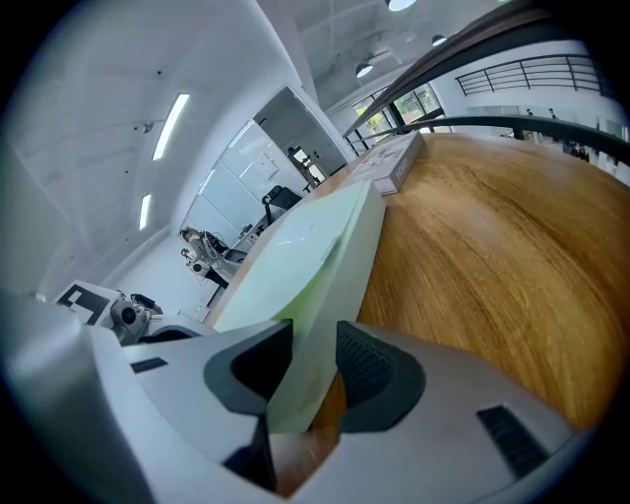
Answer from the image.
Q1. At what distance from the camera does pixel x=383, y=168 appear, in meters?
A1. 0.269

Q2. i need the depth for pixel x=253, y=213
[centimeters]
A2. 325.0

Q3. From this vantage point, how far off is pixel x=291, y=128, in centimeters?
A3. 423.6

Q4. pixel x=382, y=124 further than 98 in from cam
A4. Yes.

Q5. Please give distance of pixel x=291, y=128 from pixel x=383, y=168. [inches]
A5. 222.1

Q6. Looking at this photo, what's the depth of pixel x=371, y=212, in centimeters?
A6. 19.8

